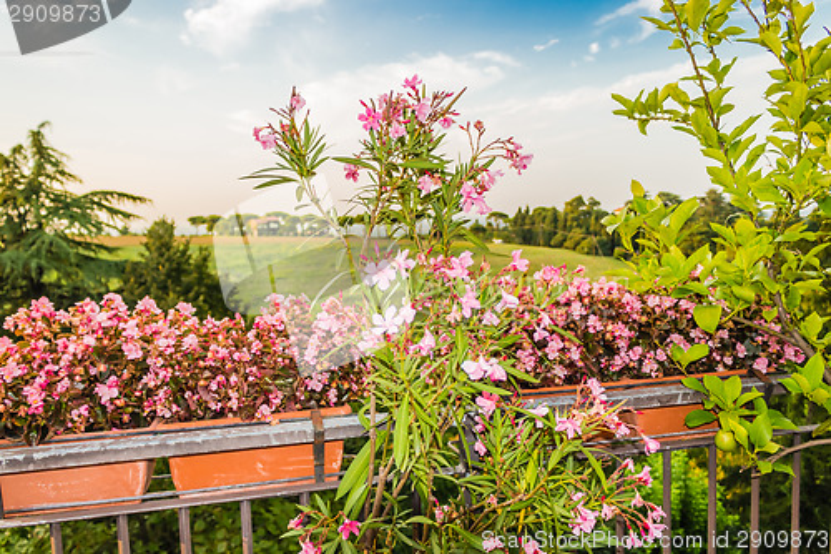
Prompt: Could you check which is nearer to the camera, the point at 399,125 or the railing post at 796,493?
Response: The point at 399,125

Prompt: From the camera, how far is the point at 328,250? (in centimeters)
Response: 140 centimetres

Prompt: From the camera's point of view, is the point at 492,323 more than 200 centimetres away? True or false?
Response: False

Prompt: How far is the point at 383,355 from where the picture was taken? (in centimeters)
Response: 125 centimetres

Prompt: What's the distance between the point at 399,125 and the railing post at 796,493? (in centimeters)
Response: 155 centimetres

